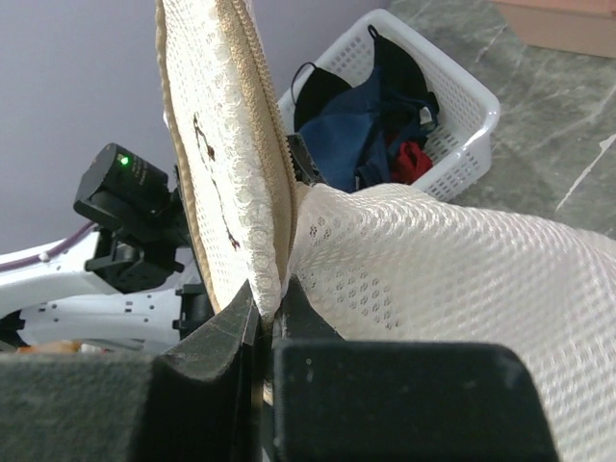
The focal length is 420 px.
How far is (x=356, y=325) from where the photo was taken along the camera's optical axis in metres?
0.155

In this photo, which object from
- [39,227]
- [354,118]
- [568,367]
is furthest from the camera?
[39,227]

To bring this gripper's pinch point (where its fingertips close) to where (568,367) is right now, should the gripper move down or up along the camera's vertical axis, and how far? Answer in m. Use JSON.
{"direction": "down", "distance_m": 0.031}

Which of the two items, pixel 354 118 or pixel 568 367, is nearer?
pixel 568 367

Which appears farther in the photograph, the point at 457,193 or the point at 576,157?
the point at 457,193

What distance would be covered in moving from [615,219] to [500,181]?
126mm

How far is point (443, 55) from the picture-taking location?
50.5cm

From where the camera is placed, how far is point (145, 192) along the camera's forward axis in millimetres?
337

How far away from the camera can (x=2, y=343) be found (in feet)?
1.565

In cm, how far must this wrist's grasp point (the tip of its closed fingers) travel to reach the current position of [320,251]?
1.9

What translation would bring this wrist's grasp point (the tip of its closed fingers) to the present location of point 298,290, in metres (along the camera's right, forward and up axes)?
(0.009, -0.030, 0.001)

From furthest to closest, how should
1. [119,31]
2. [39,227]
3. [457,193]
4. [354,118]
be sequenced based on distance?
[39,227], [119,31], [354,118], [457,193]

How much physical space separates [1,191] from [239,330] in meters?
0.733

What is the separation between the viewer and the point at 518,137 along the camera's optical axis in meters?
0.512

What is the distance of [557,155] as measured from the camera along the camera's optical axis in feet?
1.547

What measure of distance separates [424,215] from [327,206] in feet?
0.119

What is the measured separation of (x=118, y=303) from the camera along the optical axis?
52.4 centimetres

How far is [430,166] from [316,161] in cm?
16.4

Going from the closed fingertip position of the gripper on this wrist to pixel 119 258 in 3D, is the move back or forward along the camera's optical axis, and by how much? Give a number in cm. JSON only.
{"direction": "forward", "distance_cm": 24.2}

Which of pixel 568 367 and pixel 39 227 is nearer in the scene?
pixel 568 367

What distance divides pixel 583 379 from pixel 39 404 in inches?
6.79

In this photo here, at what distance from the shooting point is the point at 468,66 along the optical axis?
60.8cm

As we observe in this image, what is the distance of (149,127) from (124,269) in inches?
15.64

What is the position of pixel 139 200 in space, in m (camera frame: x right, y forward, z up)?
(-0.138, 0.335, 0.025)

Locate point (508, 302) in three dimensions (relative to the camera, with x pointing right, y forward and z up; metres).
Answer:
(0.072, 0.152, -0.026)

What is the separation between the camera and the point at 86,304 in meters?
0.513

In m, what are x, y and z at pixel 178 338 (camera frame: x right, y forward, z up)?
(-0.169, 0.536, -0.139)
